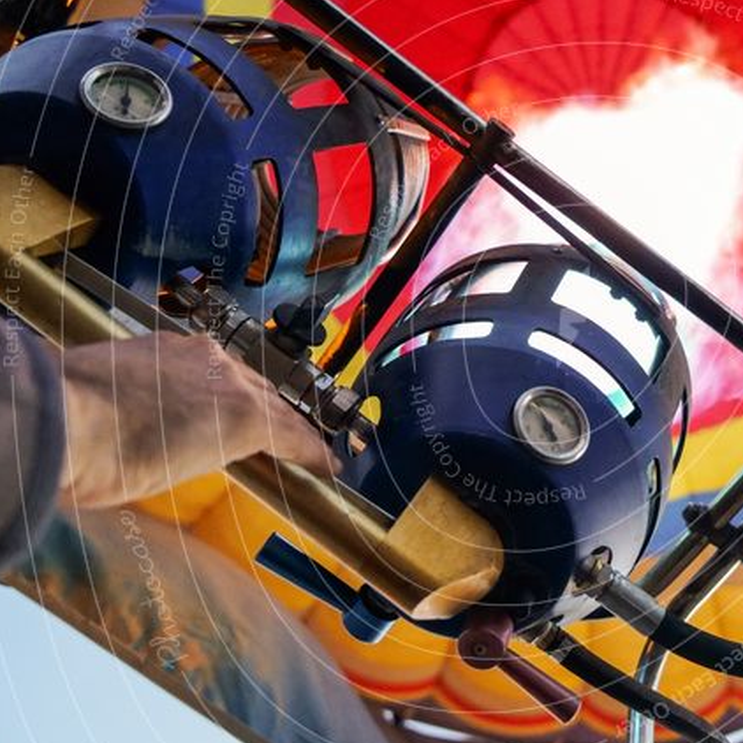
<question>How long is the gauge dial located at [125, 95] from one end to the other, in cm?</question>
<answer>About 6.4 centimetres.</answer>
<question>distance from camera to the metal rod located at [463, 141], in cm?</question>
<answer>The camera is 164.7 centimetres from the metal rod located at [463, 141].</answer>
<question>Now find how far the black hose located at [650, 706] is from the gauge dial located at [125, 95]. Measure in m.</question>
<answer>Looks like 0.588 metres.</answer>
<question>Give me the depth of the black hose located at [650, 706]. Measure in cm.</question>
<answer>About 161.2 centimetres from the camera.</answer>
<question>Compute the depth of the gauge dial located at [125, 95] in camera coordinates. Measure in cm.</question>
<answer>About 145.7 centimetres.</answer>
